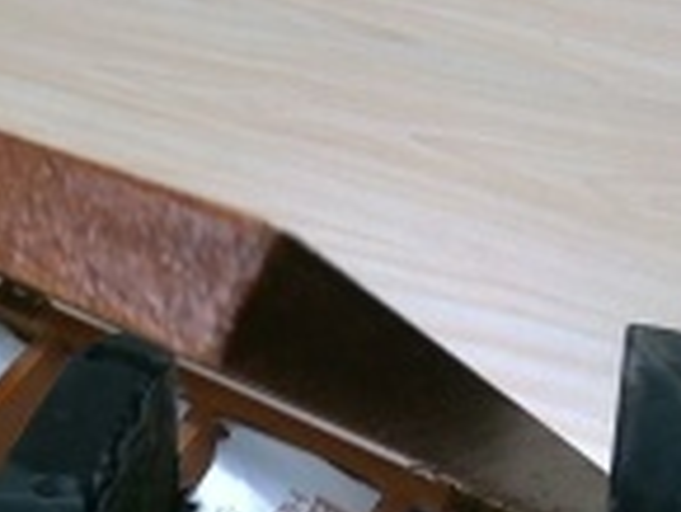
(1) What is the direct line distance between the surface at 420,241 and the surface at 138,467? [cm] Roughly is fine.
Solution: Roughly 30 centimetres
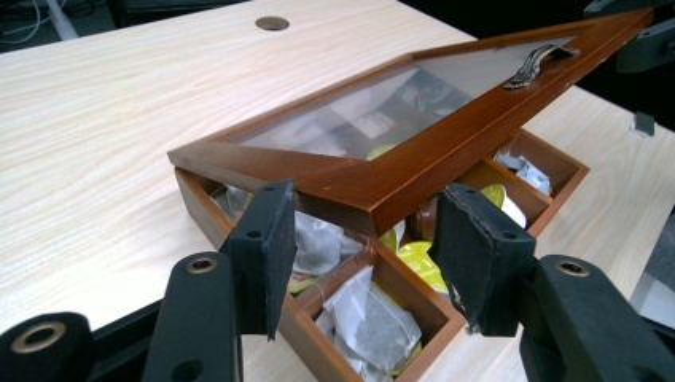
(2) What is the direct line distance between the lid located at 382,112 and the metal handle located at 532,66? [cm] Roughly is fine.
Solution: Roughly 9 centimetres
